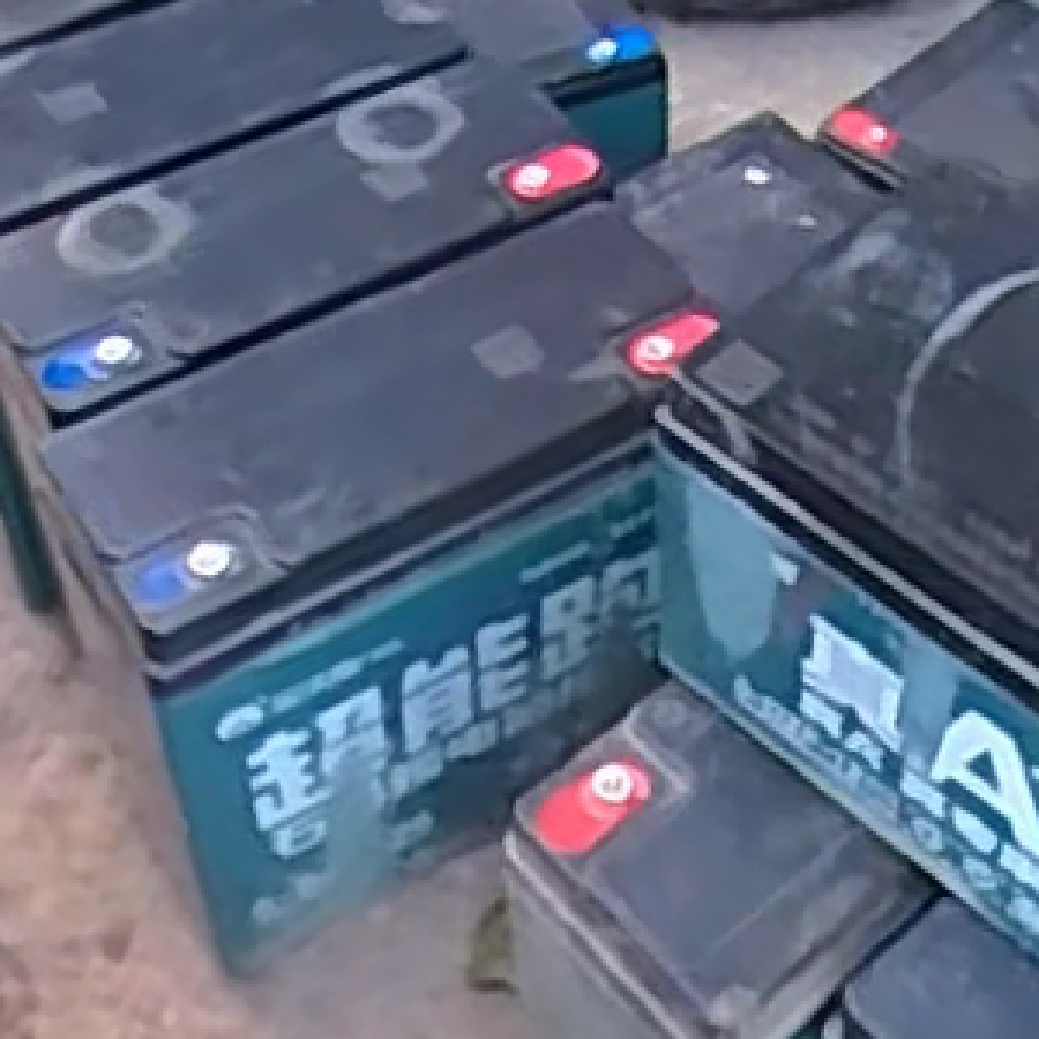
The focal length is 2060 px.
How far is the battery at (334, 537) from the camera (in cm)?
58.8
